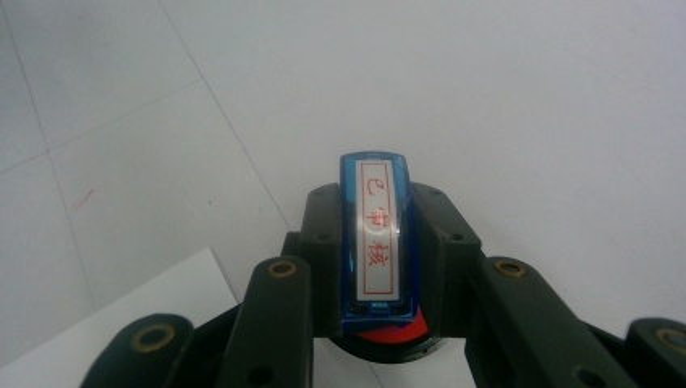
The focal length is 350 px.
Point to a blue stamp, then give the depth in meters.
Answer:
(376, 238), 0.093 meters

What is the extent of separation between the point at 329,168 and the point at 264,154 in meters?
0.035

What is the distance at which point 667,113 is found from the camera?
184 mm

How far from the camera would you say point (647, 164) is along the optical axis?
0.565 ft

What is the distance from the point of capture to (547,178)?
17.1cm

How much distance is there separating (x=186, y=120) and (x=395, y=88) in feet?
0.386

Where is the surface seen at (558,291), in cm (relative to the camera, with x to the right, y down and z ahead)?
(9.3, 4.2, 14.9)

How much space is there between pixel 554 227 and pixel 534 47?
0.366ft

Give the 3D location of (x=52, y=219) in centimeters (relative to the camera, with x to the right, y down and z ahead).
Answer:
(-14.5, 1.3, 17.4)

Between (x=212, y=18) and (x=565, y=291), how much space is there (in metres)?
0.249

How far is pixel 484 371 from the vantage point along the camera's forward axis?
0.218ft

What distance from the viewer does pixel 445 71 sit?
201 mm

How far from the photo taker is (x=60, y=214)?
0.574ft

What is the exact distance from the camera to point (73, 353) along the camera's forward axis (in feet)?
0.487

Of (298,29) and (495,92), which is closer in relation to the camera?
(495,92)

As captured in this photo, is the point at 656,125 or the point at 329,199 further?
the point at 656,125

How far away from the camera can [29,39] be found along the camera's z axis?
0.738 ft

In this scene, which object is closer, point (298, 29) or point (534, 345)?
point (534, 345)
